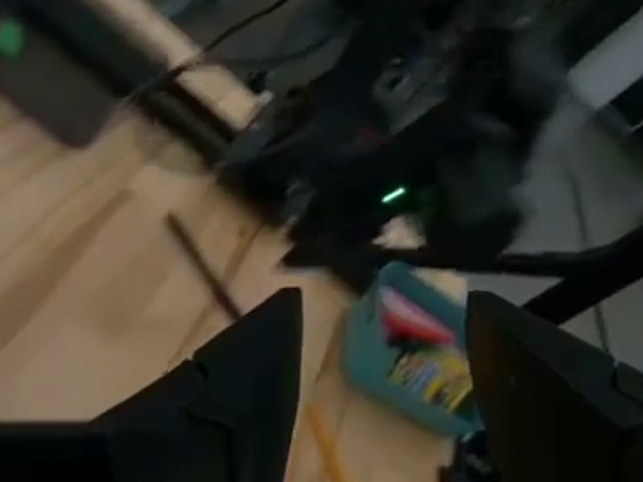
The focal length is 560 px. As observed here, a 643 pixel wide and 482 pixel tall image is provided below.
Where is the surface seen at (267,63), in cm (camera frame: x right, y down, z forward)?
(-24.9, -82.7, 258.9)

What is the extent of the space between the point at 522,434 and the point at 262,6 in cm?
315.9

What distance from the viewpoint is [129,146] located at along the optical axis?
62.1 cm

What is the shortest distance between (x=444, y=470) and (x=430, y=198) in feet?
1.212

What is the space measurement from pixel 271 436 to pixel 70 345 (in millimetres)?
428

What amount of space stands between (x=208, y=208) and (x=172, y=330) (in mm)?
167

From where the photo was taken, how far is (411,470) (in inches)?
23.98

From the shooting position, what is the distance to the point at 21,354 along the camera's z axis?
431 mm

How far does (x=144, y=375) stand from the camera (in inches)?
19.00

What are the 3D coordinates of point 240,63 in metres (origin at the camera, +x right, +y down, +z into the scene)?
(-0.360, -0.789, 2.472)

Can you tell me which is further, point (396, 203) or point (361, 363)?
point (361, 363)

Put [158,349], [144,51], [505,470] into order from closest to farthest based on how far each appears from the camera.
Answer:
1. [505,470]
2. [158,349]
3. [144,51]

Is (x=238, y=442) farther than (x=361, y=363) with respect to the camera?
No

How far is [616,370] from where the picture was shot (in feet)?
0.230

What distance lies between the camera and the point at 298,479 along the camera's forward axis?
0.518 metres

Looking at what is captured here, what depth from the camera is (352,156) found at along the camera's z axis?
0.462 meters

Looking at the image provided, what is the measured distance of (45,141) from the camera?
556mm

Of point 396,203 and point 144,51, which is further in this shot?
point 144,51

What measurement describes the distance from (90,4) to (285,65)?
2.102 meters

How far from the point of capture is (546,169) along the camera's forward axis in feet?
13.996

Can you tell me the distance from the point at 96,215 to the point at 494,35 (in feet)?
1.285

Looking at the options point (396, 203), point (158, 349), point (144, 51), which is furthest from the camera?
point (144, 51)

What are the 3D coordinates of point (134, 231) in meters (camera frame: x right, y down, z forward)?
(-0.185, -0.010, 0.560)
